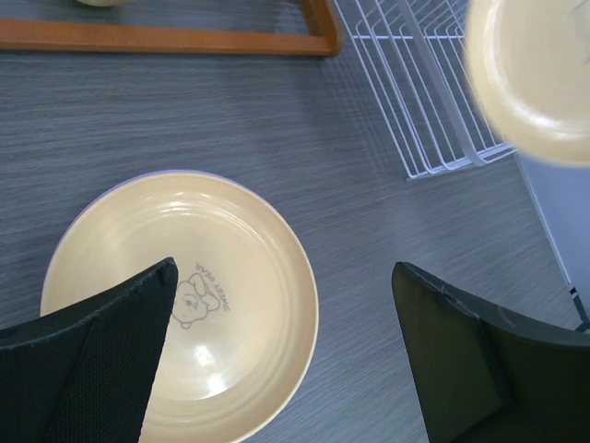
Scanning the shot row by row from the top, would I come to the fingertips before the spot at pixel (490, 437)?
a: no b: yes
b
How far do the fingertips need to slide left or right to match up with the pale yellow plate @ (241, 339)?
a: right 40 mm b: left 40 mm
b
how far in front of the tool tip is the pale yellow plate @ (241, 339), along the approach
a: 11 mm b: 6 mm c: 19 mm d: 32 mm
d
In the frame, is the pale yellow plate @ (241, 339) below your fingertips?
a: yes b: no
a
